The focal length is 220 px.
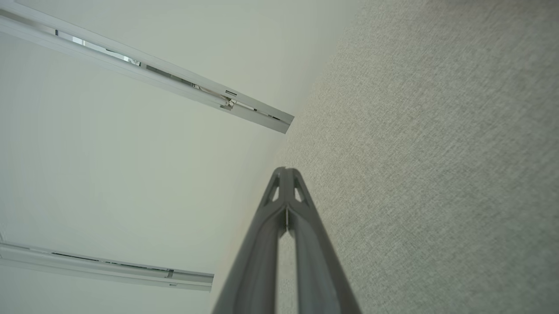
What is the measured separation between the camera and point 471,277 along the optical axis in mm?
109

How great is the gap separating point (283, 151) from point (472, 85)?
0.295 metres

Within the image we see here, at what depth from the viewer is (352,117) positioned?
0.766 ft

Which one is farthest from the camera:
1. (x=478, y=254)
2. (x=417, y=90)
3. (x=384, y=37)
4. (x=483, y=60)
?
(x=384, y=37)

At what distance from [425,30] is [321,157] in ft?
0.515

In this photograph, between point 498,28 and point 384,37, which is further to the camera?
point 384,37

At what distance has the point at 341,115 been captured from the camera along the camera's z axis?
0.834ft

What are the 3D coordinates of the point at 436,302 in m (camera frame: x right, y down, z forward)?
(0.090, 0.083, 0.120)

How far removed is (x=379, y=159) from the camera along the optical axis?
18.3cm

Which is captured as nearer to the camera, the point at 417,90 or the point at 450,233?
the point at 450,233

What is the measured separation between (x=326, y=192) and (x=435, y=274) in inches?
4.77

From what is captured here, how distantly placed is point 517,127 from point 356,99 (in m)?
0.145

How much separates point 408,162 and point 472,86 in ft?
0.202

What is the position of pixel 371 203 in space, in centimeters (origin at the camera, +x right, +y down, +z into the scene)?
(7.5, 3.8, 17.7)

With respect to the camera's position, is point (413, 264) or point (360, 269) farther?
point (360, 269)

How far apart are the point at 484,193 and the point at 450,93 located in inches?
2.79

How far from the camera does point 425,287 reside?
12.7 centimetres

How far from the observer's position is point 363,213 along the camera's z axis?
0.595ft

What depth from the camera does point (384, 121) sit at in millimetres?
190

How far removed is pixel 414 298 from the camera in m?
0.130

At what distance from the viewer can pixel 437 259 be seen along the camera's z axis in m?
0.126

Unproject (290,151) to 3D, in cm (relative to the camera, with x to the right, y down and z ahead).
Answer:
(1.9, -0.9, 36.7)

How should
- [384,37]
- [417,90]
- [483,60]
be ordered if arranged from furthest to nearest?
[384,37], [417,90], [483,60]
